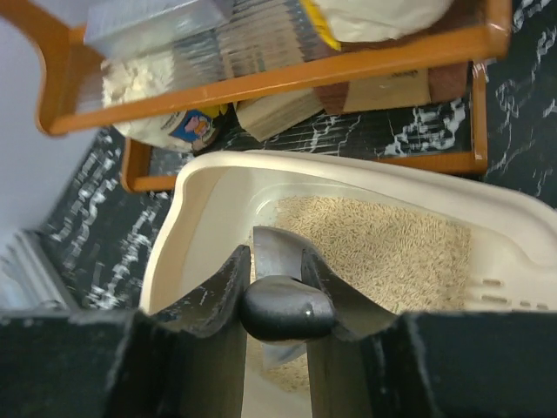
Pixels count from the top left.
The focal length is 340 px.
estimated depth of the surface at x=440, y=89	13 inches
depth of the surface at x=144, y=41	14 inches
the surface at x=211, y=158 z-depth	12 inches
the surface at x=473, y=289 to the surface at x=310, y=66 straight line	9 inches
the surface at x=310, y=66 observed depth	11 inches
